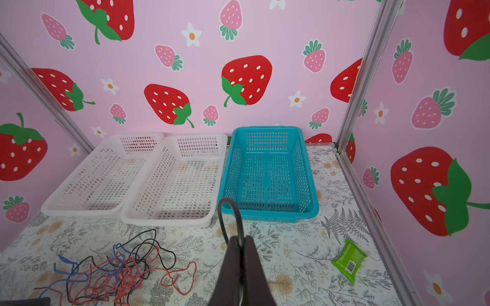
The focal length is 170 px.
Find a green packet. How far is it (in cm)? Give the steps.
Location: (351, 257)
Endpoints: (342, 273), (358, 247)
Size in the image = √((358 − 342)² + (273 − 247)²) = 31 px
Real size ≈ 7.6 cm
Depth = focal length × real size ÷ size in the image = 170 × 7.6 ÷ 31 = 41.7 cm
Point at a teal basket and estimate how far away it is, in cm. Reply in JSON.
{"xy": [268, 182], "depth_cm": 61.9}
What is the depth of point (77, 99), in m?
0.709
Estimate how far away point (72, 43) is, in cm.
57.7
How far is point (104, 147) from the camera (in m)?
0.711
